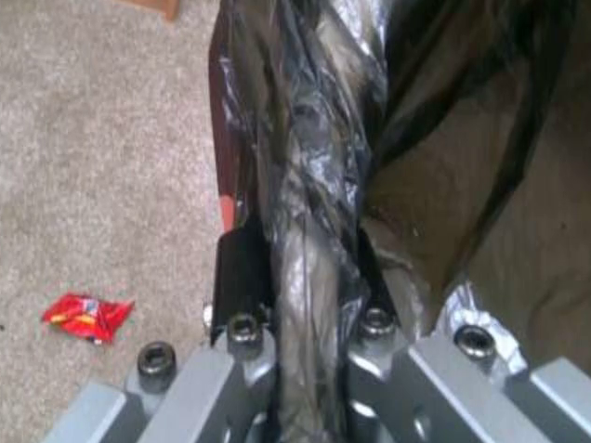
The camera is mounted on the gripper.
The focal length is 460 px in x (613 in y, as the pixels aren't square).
What's the z-distance of the small red wrapper from the camera? 43.3cm
The small red wrapper — how long is it? 7.1cm
